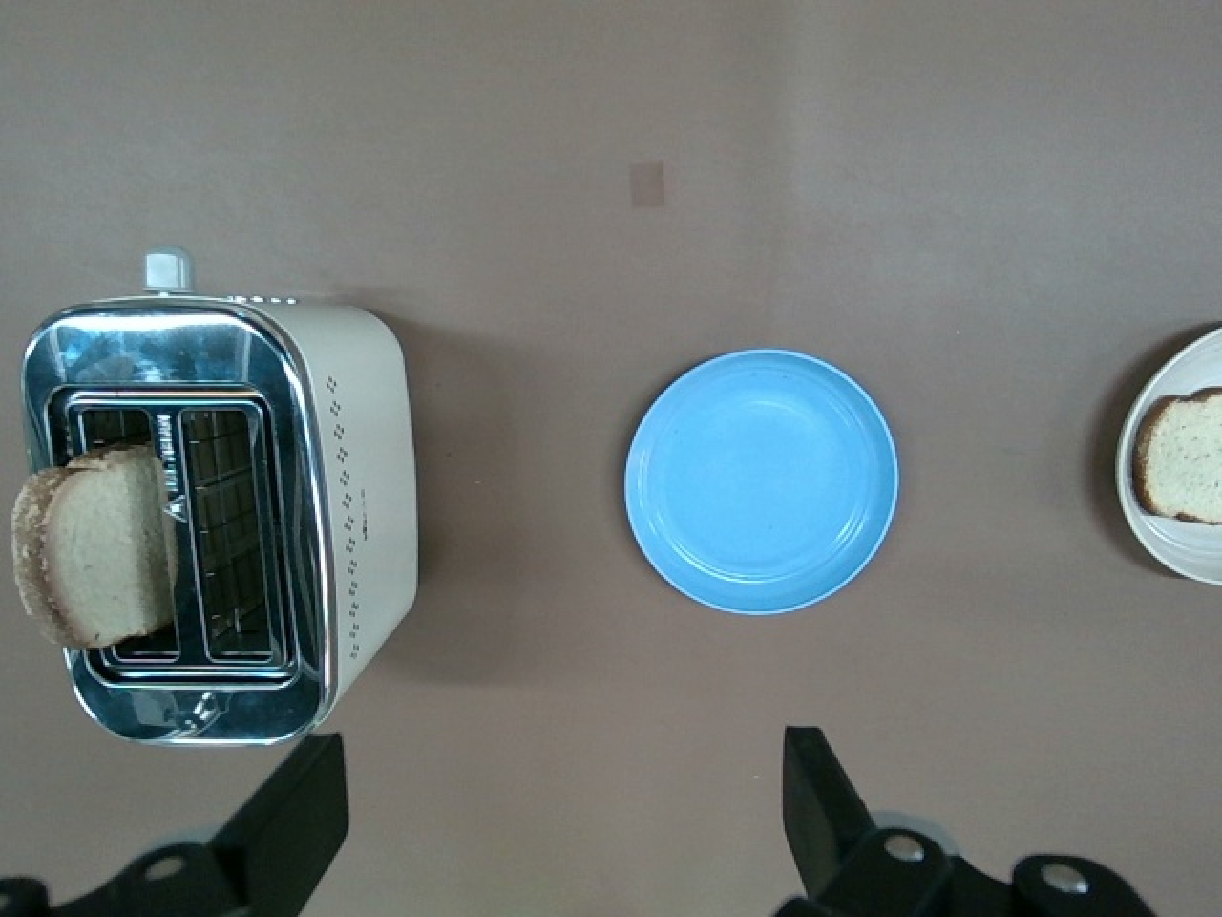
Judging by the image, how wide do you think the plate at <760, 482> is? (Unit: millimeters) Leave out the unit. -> 199
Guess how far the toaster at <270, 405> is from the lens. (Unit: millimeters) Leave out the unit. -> 374
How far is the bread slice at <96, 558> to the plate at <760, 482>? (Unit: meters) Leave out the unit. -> 0.415
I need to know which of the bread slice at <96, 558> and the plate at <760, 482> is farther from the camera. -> plate
